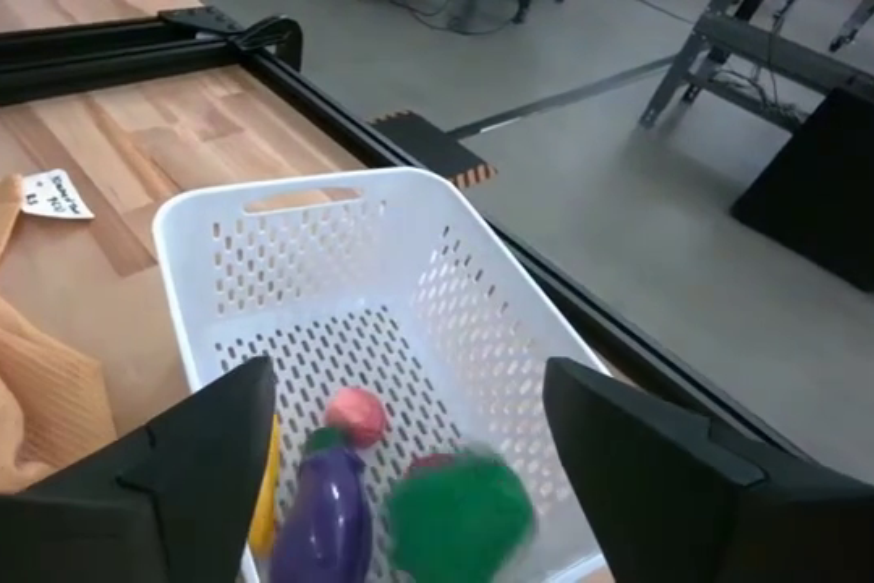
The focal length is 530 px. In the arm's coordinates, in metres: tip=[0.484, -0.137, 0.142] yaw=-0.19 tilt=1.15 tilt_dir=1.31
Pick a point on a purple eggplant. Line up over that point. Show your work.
Purple eggplant: pixel (329, 506)
Spot straight below the gripper: (355, 553)
Offset right in the image ≈ -0.011 m
Offset up in the image ≈ 0.013 m
Image right, in the arm's axes = (cos(yaw), sin(yaw)) = (cos(-0.19), sin(-0.19)) = (0.982, -0.189)
Image up, in the arm's axes = (-sin(yaw), cos(yaw)) = (0.189, 0.982)
Move = offset right * image right + offset up * image up = -0.011 * (0.982, -0.189) + 0.013 * (0.189, 0.982) = (-0.008, 0.015) m
Target = tip + move = (0.484, -0.137) + (-0.008, 0.015) = (0.476, -0.122) m
Distance to move = sqrt((-0.008)^2 + 0.015^2) = 0.017 m
Lined up before the move (within 0.02 m)? 0.017 < 0.02, so yes
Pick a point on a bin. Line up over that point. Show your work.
Bin: pixel (329, 193)
Spot straight below the gripper: (355, 553)
Offset right in the image ≈ -0.023 m
Offset up in the image ≈ 0.155 m
Image right, in the arm's axes = (cos(yaw), sin(yaw)) = (cos(-0.19), sin(-0.19)) = (0.982, -0.189)
Image up, in the arm's axes = (-sin(yaw), cos(yaw)) = (0.189, 0.982)
Move = offset right * image right + offset up * image up = -0.023 * (0.982, -0.189) + 0.155 * (0.189, 0.982) = (0.007, 0.157) m
Target = tip + move = (0.484, -0.137) + (0.007, 0.157) = (0.491, 0.020) m
Distance to move = sqrt(0.007^2 + 0.157^2) = 0.157 m
Lined up before the move (within 0.02 m)? 0.157 >= 0.02, so no
